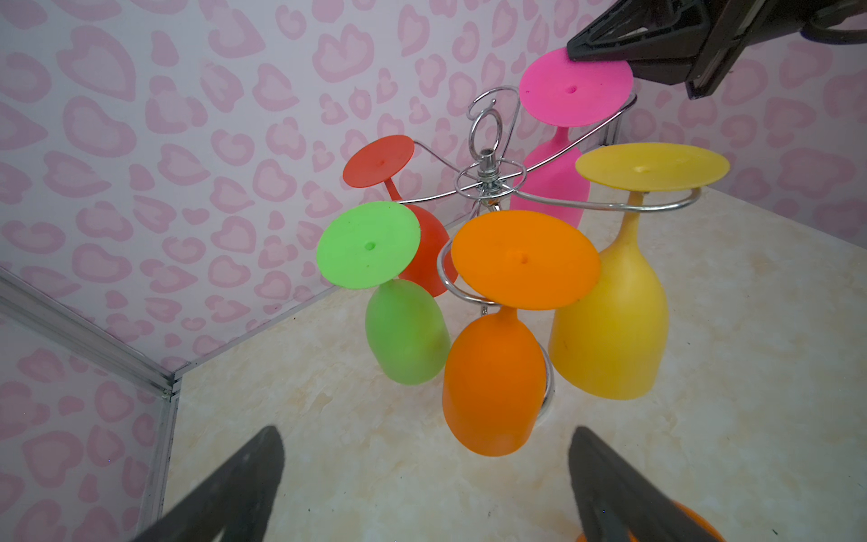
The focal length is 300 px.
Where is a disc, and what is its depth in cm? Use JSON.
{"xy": [368, 243], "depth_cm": 21.8}
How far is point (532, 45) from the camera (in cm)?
60.7
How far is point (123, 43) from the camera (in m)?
0.385
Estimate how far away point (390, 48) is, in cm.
51.1
